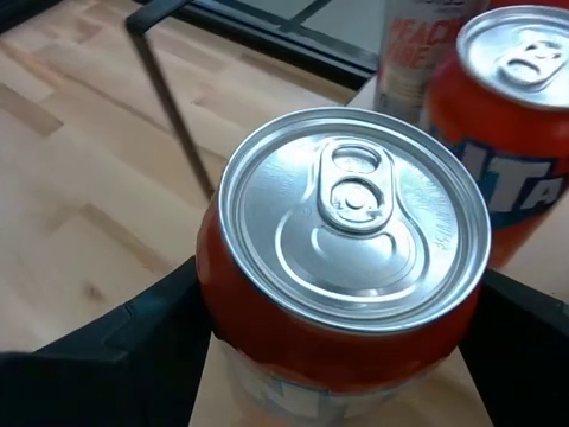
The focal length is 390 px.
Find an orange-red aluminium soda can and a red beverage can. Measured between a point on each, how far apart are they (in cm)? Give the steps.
Orange-red aluminium soda can: at (531, 84), depth ≈ 11.9 cm
Red beverage can: at (344, 236), depth ≈ 7.3 cm
Gap across the image ≈ 7.7 cm
Depth gap = 11.9 − 7.3 = 4.6 cm
Total distance = √(gap across the image² + depth gap²) = √(7.7² + 4.6²) = 9.0 cm
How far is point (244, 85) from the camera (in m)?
0.38
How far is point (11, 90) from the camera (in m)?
0.40
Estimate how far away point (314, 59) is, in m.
0.38
